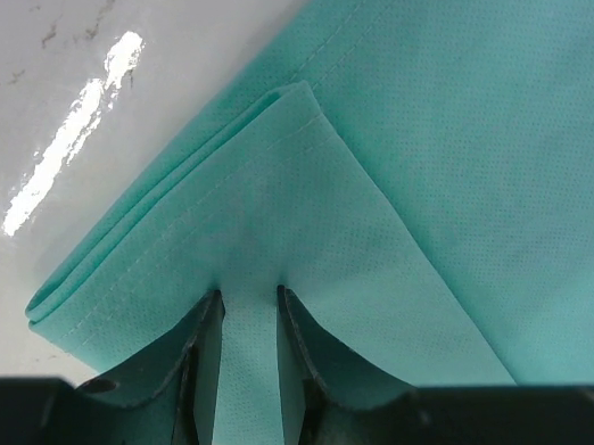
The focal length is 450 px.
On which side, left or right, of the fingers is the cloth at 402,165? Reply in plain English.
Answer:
The cloth at 402,165 is positioned to the gripper's right.
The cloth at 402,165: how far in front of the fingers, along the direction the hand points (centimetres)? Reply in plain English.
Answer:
Moving straight along its axis, the tool tip reaches the level of the cloth at 402,165 after 3.1 centimetres.
